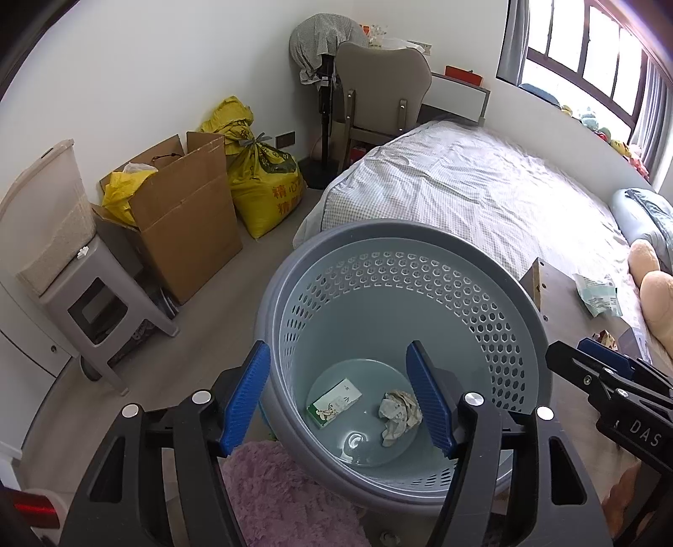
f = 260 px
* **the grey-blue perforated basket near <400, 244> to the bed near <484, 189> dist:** 0.516 m
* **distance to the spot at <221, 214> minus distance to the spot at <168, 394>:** 0.202 m
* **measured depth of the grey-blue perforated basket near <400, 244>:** 0.274 m
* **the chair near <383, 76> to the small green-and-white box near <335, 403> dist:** 1.237 m
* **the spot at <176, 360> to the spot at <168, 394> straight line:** 0.132 m
